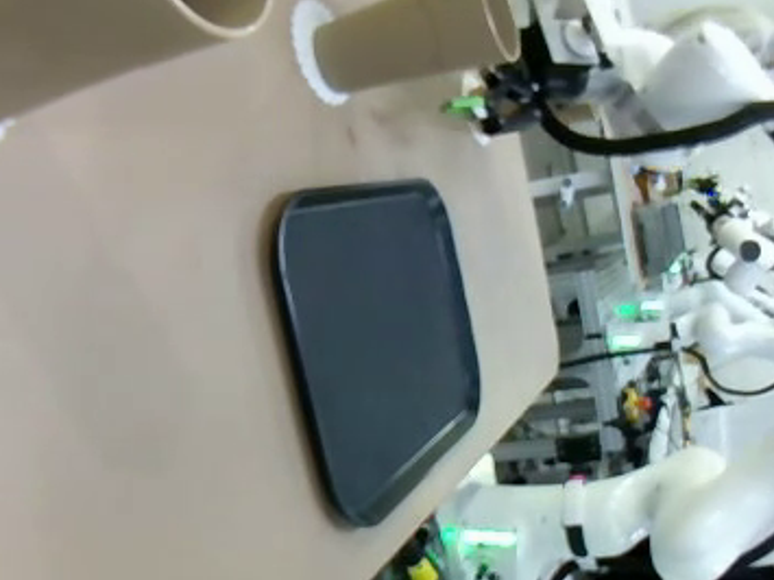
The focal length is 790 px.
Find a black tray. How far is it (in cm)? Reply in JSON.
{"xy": [371, 288], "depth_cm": 67.6}
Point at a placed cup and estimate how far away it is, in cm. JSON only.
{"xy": [448, 25], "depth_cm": 57.9}
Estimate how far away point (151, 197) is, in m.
0.436
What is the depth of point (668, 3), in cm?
381.5
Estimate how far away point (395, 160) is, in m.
0.752
